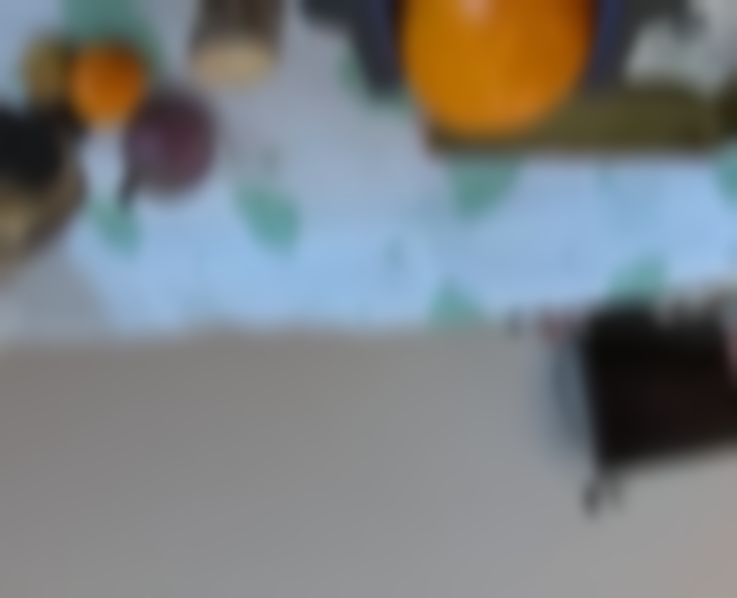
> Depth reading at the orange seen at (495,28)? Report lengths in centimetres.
9 cm
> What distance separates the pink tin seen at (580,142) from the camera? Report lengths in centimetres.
27 cm
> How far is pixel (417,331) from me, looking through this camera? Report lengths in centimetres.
164 cm
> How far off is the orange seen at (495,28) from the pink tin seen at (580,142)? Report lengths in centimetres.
19 cm
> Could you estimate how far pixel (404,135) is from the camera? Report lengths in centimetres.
33 cm
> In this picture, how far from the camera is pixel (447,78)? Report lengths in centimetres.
10 cm
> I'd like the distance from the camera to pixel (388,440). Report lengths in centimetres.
153 cm
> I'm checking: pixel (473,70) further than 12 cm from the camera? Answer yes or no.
no
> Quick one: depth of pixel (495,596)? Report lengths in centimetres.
153 cm
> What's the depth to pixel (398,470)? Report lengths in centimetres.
152 cm
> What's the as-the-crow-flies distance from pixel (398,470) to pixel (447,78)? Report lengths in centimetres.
149 cm
